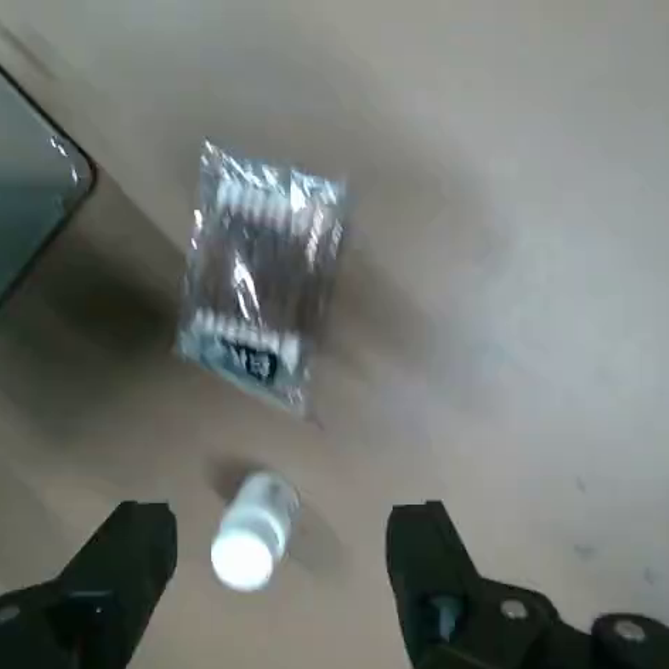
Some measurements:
Q: How much jaw opening does the small bottle require?
[A] 33 mm [B] 50 mm
A: [A]
Q: I'd like the distance from the camera to the small bottle.
[A] 402 mm [B] 251 mm [C] 643 mm [D] 1029 mm
A: [B]
